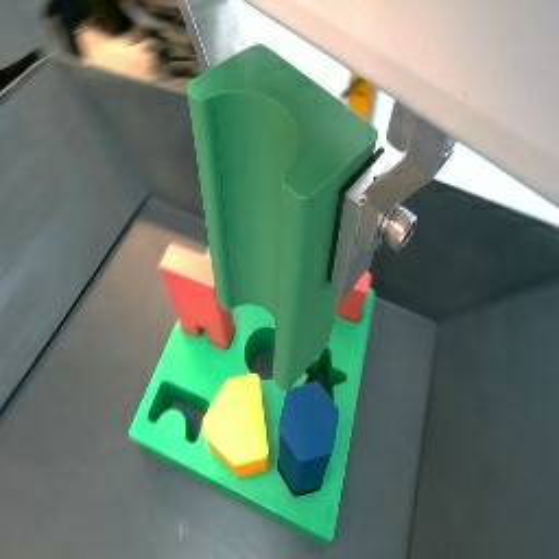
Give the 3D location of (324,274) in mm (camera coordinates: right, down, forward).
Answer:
(21, -2, 138)

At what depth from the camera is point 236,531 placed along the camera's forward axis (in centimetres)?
37.2

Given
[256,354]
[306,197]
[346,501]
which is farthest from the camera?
[256,354]

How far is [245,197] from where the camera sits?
15.4cm

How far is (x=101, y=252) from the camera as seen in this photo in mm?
532

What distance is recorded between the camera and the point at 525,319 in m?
0.387

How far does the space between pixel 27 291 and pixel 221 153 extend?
45.2 cm

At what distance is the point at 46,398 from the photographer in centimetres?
44.0

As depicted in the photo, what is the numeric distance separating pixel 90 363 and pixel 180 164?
0.819ft

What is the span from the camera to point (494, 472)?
0.334 m

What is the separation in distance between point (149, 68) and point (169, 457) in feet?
5.303

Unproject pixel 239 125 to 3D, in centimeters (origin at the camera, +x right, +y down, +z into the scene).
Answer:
(-1.3, -4.6, 13.4)

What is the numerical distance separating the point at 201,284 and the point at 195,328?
0.278ft

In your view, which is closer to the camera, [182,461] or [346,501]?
[182,461]

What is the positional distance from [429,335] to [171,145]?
42.6 centimetres

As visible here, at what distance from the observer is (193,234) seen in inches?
21.92

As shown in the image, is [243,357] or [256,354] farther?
[256,354]

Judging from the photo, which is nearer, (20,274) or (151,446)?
(151,446)

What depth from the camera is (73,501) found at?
387mm

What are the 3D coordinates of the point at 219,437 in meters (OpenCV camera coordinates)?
(-0.050, 0.111, 0.317)

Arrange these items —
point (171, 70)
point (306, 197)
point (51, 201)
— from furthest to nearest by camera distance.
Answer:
point (171, 70)
point (51, 201)
point (306, 197)

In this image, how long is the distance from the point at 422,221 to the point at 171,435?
35.2cm

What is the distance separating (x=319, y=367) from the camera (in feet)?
1.396
